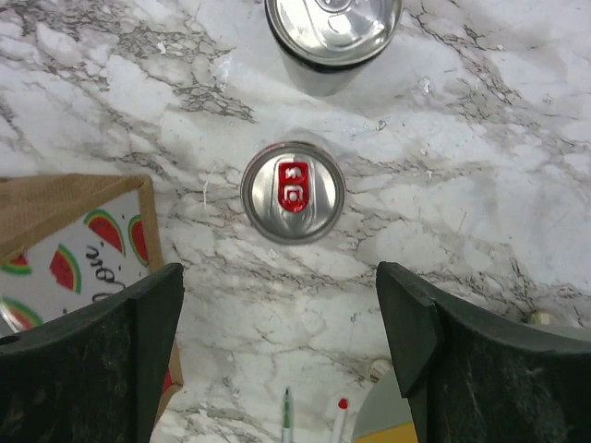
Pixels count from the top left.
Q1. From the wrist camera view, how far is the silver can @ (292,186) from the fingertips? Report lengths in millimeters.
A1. 45 mm

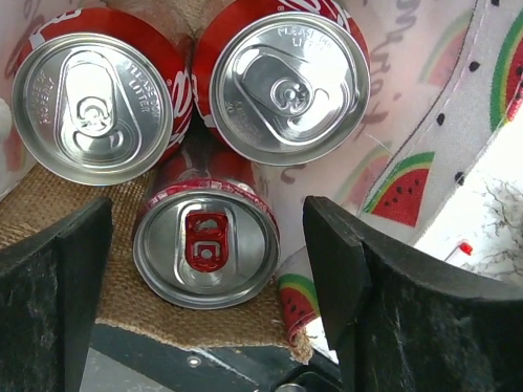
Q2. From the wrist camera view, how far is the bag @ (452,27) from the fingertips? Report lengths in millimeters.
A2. 99 mm

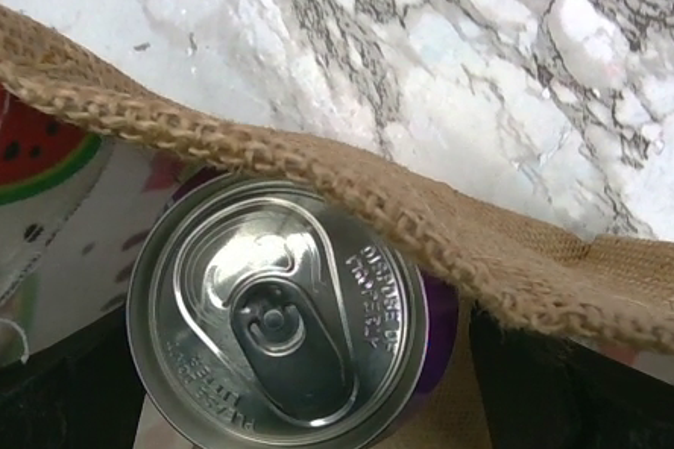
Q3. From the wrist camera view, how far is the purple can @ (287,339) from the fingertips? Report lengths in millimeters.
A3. 46 mm

